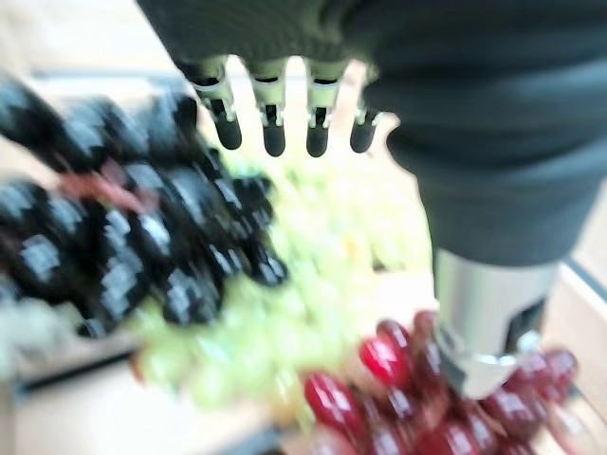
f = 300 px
Question: What depth does the camera see the point at (12, 107) at?
Answer: Its depth is about 13.8 cm.

Question: What depth does the camera see the point at (421, 18) at?
Answer: Its depth is about 4.4 cm.

Question: What depth does the camera see the point at (22, 376) at?
Answer: Its depth is about 18.7 cm.

